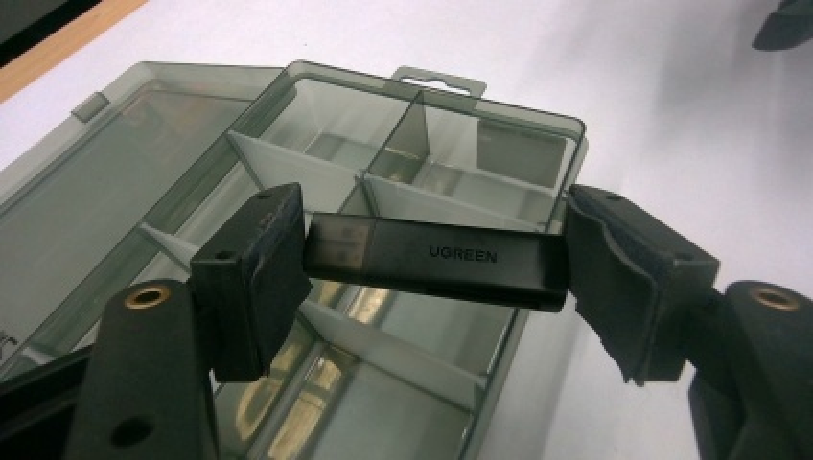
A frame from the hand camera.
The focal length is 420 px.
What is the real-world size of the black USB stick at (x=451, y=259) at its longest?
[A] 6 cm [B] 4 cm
[A]
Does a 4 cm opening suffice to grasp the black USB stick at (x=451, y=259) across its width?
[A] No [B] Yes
[B]
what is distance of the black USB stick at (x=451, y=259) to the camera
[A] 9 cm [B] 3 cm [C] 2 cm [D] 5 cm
[A]
